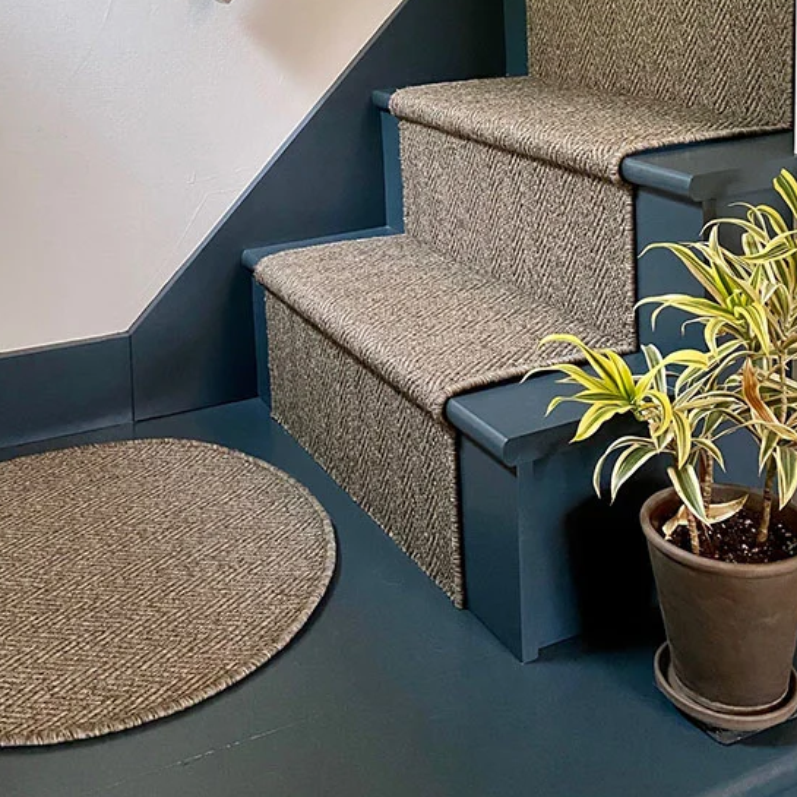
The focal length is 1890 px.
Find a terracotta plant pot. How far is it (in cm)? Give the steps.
Location: (728, 623)
Opposite edges: (723, 489), (755, 726)
Size in pixels = √((755 − 723)² + (726 − 489)²) = 239 px
True size ≈ 26.1 cm
Distance from the camera = focal length × true size / size in pixels = 1890 × 26.1 / 239 = 206.4 cm
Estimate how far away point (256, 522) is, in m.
2.53
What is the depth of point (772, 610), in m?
2.04
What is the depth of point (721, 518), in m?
2.10
